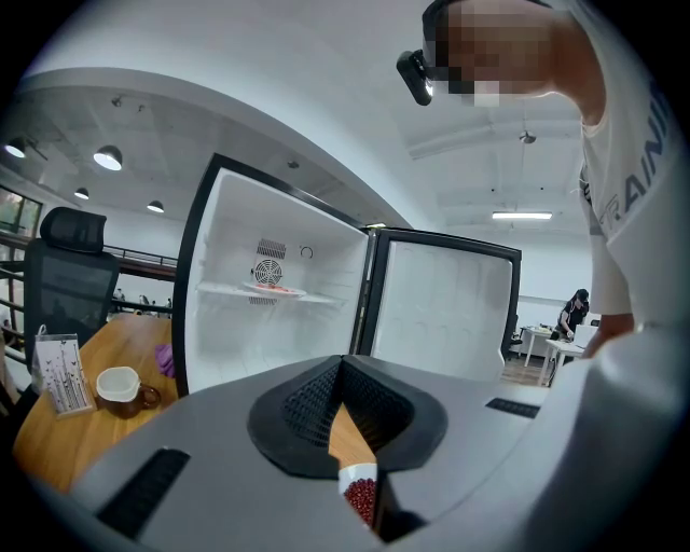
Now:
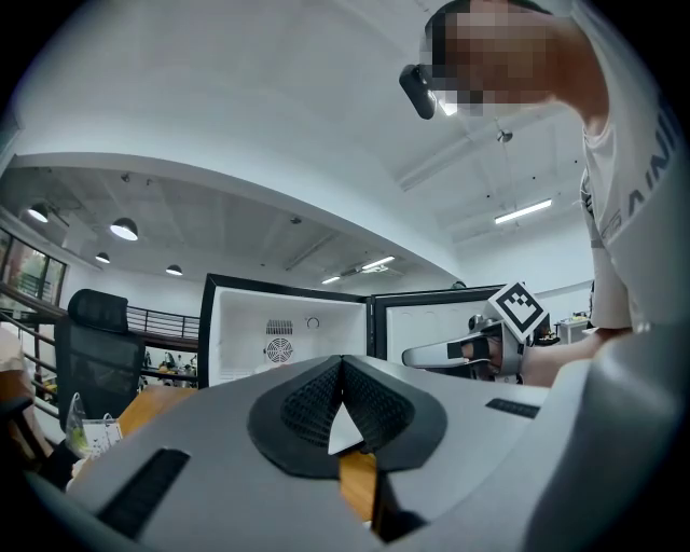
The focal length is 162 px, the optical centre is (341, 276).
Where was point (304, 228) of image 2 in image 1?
[301, 174]
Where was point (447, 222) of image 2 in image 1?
[446, 203]
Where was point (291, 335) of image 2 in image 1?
[283, 260]
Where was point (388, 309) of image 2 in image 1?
[392, 243]
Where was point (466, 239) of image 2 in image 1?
[459, 225]
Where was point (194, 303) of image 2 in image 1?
[174, 240]
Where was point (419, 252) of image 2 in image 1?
[413, 224]
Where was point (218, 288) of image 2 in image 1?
[221, 171]
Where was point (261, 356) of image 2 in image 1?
[248, 275]
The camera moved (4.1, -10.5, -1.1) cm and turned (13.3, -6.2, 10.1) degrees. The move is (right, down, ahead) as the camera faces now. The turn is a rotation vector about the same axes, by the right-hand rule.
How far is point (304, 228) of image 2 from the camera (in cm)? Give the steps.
Match in image 1: (301, 174)
Lens distortion: too large to triangulate
Estimated depth ≈ 314.7 cm
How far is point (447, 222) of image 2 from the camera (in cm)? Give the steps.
Match in image 1: (446, 203)
Lens distortion: too large to triangulate
Estimated depth ≈ 336.3 cm
